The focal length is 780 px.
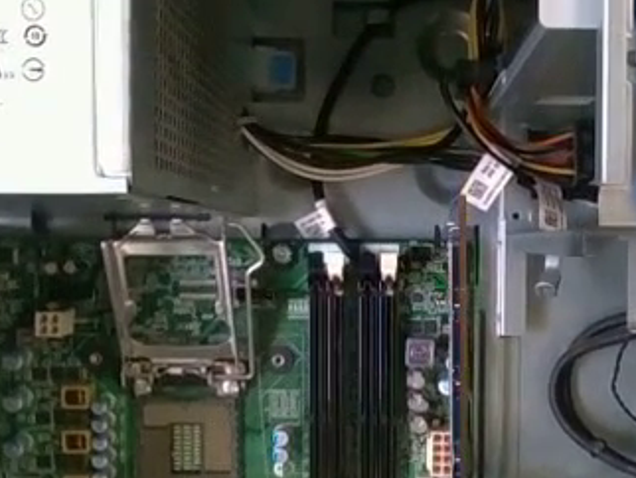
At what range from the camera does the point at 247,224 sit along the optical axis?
33.0cm

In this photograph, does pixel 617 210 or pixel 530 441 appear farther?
pixel 530 441

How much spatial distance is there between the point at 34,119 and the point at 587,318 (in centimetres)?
23.3

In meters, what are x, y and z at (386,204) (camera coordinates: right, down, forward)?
(0.029, -0.014, 0.327)

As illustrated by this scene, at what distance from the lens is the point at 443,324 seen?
31.5cm

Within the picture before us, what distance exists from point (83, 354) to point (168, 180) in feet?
0.47

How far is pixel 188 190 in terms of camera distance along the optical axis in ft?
0.76

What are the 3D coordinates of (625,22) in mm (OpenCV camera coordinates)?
(67, -47, 166)

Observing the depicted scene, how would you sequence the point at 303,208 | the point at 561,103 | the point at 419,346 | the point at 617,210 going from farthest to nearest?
the point at 303,208 > the point at 419,346 > the point at 561,103 > the point at 617,210

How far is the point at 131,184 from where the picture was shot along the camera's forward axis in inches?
7.19

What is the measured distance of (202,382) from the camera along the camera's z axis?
324mm

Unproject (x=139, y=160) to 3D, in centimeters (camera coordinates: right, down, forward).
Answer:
(-4.1, -1.8, 18.7)

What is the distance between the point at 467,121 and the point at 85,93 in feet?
0.44

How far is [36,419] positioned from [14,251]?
0.228ft

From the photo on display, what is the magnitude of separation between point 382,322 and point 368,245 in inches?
1.25

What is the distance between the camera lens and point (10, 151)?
0.18 m

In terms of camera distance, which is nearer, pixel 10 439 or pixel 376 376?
pixel 376 376

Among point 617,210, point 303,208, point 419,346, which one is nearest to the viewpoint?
point 617,210

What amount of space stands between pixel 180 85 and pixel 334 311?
123mm

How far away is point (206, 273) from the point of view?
324mm

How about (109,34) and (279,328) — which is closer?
(109,34)

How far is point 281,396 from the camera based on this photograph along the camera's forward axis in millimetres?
321

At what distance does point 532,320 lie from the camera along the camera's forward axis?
0.32 metres
